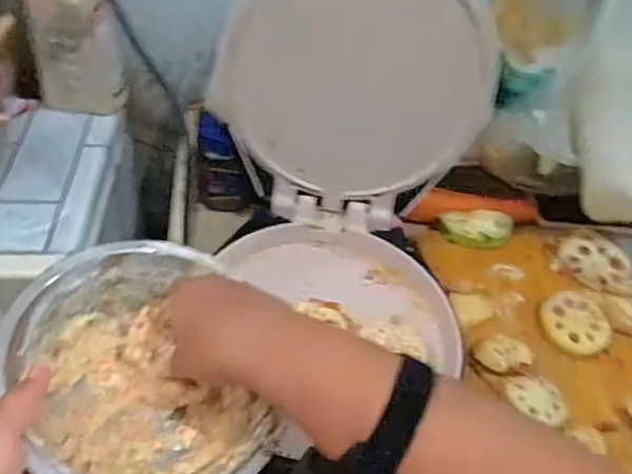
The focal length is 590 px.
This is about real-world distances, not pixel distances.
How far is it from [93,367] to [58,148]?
327 millimetres

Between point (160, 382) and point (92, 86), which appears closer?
point (160, 382)

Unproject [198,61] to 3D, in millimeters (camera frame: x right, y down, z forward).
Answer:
(-152, -226, 755)

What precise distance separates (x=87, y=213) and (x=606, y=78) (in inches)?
22.14

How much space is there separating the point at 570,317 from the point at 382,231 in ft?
0.723

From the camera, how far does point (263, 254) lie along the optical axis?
26.10 inches

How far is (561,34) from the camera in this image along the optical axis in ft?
2.088

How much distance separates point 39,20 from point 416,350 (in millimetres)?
536

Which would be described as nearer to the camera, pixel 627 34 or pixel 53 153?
pixel 627 34

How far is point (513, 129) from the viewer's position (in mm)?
669

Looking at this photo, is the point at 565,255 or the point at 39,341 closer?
the point at 39,341

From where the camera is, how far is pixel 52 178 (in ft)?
2.124

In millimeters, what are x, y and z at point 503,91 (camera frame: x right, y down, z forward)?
(196, -153, 637)

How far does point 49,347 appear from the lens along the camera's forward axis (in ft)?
1.469

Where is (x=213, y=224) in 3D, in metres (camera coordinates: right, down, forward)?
(-0.130, -0.015, 0.743)

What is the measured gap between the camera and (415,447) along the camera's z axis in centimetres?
42.9

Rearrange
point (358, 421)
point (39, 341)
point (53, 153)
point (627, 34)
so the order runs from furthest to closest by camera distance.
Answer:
point (53, 153)
point (627, 34)
point (39, 341)
point (358, 421)

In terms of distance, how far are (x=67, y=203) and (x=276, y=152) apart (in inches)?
9.33

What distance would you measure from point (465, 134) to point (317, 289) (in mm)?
231

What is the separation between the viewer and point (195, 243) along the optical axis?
742 millimetres

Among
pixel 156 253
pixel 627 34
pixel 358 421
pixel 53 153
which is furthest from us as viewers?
pixel 53 153

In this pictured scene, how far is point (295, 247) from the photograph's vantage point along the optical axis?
0.675m

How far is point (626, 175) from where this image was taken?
624 millimetres
